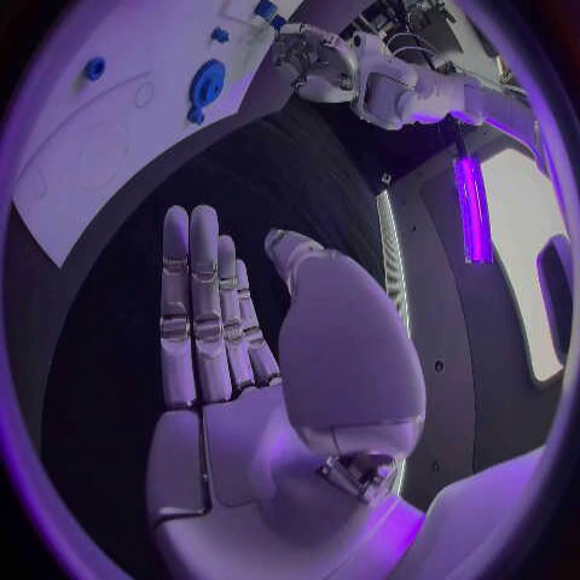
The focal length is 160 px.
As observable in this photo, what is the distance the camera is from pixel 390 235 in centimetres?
219.5

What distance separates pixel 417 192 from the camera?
1.96 m

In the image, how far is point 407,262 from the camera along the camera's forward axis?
6.021 feet

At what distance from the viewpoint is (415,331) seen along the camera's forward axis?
4.882ft

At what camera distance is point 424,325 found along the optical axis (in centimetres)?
141.1

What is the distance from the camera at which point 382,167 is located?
2.29m

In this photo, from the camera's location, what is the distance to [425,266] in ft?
5.23

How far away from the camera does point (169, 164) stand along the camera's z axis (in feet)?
0.64

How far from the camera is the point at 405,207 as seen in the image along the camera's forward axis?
2.10m
